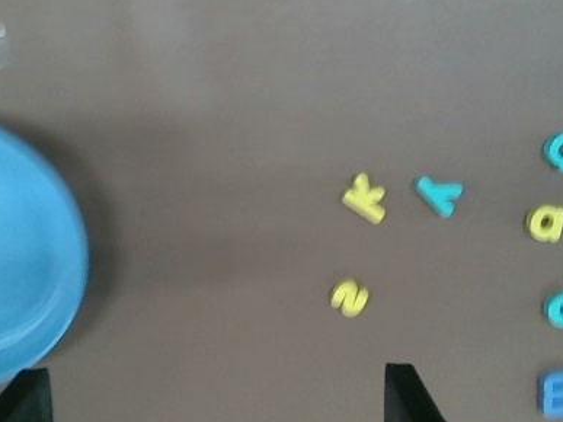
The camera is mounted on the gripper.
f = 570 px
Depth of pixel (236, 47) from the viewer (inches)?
14.9 in

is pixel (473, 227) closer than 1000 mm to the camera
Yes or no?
yes

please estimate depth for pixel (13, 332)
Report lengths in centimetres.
41.4 cm

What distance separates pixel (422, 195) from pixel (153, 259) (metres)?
0.203 m

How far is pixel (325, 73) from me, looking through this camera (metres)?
0.389 m

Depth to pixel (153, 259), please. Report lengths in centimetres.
41.6 cm

